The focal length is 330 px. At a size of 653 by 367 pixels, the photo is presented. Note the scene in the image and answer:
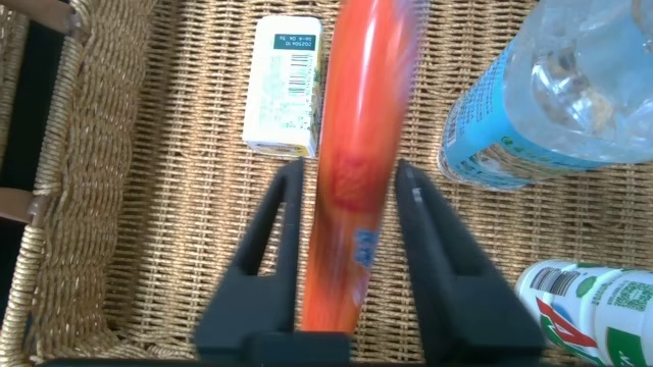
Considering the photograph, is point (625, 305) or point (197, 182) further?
point (197, 182)

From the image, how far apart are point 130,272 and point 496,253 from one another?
0.255 metres

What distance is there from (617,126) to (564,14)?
0.040 metres

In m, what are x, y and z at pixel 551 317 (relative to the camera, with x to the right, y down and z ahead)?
(0.123, 0.071, 0.177)

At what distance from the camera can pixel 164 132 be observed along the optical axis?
0.805ft

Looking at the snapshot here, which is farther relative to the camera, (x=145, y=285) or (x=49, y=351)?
(x=145, y=285)

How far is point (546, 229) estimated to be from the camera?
224 mm

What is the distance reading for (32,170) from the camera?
0.827ft

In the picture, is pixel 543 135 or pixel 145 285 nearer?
pixel 543 135

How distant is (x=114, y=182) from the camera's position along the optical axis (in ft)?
0.742

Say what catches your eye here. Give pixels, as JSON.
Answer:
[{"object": "orange-red sausage", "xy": [351, 153]}, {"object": "clear water bottle", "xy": [552, 92]}]

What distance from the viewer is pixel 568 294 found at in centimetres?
16.9

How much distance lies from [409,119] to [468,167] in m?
0.069

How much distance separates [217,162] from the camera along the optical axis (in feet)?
0.793

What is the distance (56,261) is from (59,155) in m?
0.060

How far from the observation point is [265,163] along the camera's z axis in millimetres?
239

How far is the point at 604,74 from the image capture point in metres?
0.099

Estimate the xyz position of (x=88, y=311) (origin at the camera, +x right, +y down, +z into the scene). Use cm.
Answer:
(-15.3, 8.1, 21.2)
